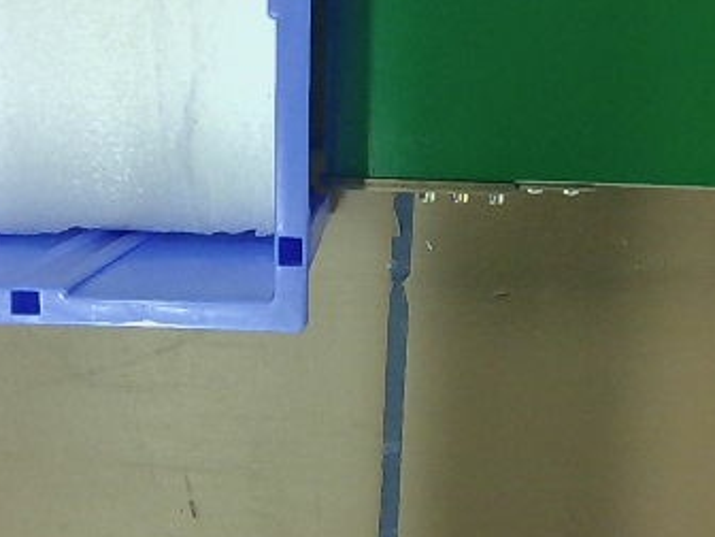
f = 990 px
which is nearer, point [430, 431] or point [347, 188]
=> Point [347, 188] is nearer the lens.
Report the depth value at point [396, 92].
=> Its depth is about 39.8 cm.
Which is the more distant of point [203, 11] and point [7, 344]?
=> That would be point [7, 344].
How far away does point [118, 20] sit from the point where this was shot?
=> Close to 43.7 cm.
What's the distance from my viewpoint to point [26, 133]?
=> Point [26, 133] sits about 44.8 cm away.
